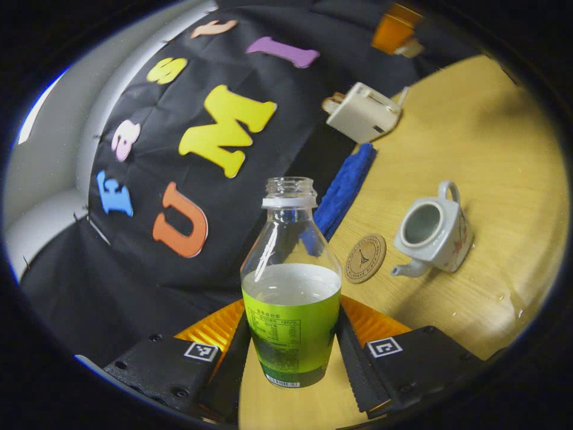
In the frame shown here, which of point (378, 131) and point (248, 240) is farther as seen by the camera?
point (248, 240)

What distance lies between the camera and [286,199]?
9.8 centimetres

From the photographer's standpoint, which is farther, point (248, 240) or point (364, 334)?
point (248, 240)

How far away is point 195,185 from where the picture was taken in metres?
0.62

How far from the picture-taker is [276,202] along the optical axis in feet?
0.33

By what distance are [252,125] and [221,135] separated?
11.5 centimetres

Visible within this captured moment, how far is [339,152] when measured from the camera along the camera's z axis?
0.59 metres

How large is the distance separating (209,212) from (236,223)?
10.6cm

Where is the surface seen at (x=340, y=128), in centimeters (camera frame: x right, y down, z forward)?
(16.0, -29.3, 50.1)

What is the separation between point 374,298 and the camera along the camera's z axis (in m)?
0.17

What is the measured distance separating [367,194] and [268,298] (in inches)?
12.32

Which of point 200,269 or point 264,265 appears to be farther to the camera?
point 200,269

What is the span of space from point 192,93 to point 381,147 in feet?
2.32

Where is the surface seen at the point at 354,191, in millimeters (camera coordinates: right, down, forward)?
(144, -57, 382)

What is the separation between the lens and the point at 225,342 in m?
0.07

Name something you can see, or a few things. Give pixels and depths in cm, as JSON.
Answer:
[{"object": "bottle", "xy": [290, 286], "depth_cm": 8.9}]

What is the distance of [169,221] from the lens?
2.161 ft

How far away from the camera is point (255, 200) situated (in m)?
0.60
